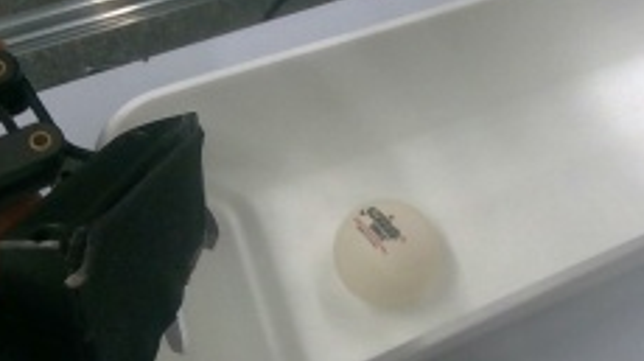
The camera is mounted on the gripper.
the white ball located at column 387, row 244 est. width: 4.5 cm
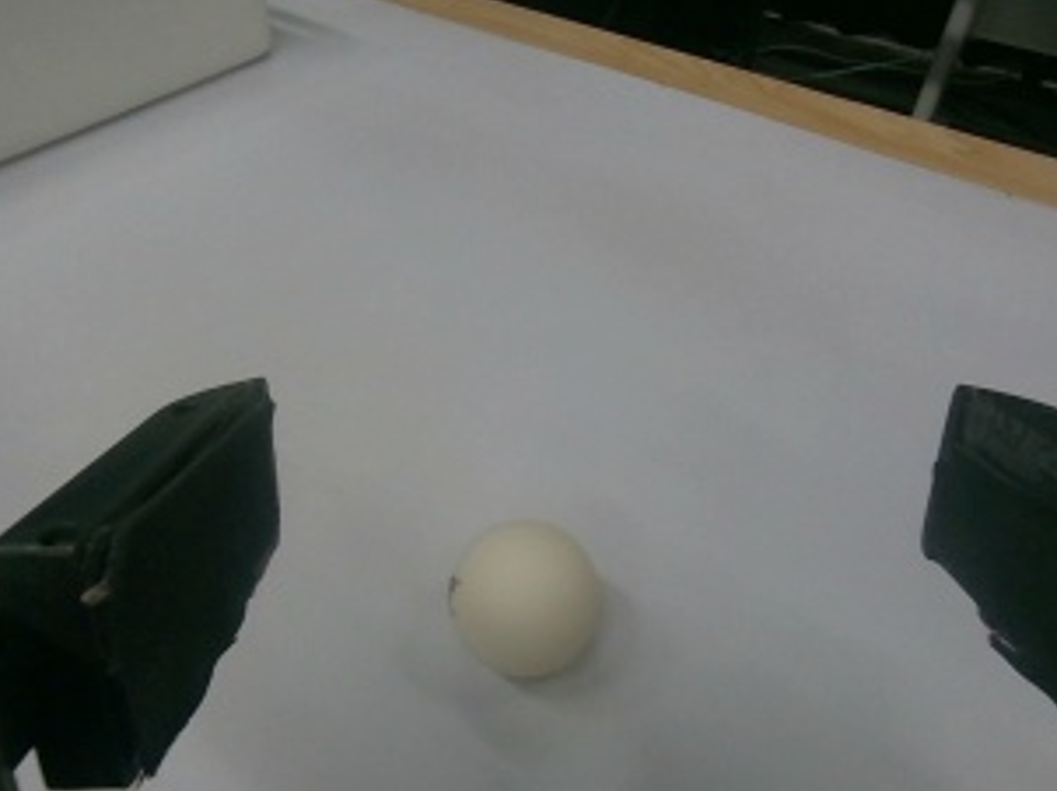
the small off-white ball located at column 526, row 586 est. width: 3.8 cm
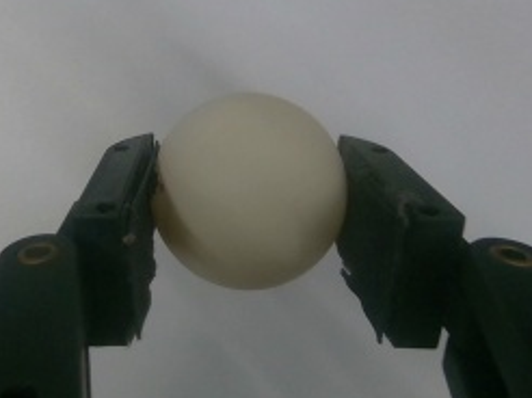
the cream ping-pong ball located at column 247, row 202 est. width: 3.7 cm
